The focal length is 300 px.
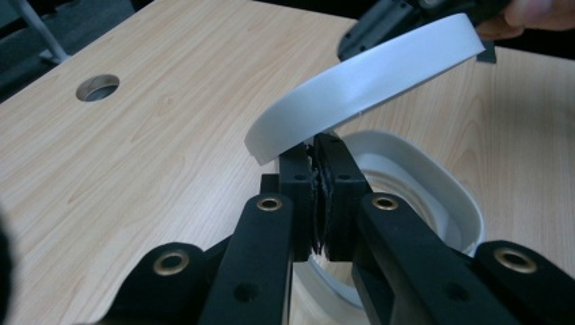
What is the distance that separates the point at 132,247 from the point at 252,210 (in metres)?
0.195

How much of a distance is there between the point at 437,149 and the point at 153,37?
15.18 inches

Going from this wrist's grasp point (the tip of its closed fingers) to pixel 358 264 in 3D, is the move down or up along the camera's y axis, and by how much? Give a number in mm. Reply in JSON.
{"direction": "down", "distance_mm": 27}

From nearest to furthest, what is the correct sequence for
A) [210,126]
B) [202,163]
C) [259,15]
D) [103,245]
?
[103,245] < [202,163] < [210,126] < [259,15]

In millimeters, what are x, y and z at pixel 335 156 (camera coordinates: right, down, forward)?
(16, -2, 97)

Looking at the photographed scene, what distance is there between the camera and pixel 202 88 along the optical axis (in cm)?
33.5

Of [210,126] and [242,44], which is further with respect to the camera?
[242,44]

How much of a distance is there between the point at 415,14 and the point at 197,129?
8.74 inches

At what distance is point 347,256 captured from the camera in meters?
0.088

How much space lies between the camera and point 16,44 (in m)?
1.669

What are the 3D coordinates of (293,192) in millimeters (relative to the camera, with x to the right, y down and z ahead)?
(2, 9, 85)

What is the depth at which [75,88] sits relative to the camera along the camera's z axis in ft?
1.135

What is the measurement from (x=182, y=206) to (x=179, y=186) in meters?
0.021

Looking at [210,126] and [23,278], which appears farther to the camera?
[210,126]

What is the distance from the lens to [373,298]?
0.071 m

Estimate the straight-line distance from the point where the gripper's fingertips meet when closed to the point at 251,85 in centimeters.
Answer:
24.4

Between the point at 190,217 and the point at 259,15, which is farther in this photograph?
the point at 259,15

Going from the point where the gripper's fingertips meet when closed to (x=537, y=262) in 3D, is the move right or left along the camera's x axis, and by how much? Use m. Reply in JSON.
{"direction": "right", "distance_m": 0.040}

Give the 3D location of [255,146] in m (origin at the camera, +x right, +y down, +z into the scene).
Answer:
(-0.012, -0.006, 0.109)

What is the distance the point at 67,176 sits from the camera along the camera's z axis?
269 millimetres

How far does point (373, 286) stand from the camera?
0.242 feet

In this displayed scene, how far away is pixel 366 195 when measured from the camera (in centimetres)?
8.1

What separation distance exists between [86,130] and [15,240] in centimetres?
11.9

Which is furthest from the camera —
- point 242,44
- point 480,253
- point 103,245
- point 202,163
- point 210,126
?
point 242,44

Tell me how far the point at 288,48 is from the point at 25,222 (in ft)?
1.057

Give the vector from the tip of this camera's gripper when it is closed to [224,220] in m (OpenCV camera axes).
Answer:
(-0.061, 0.044, 0.125)

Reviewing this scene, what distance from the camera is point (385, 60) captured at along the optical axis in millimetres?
85
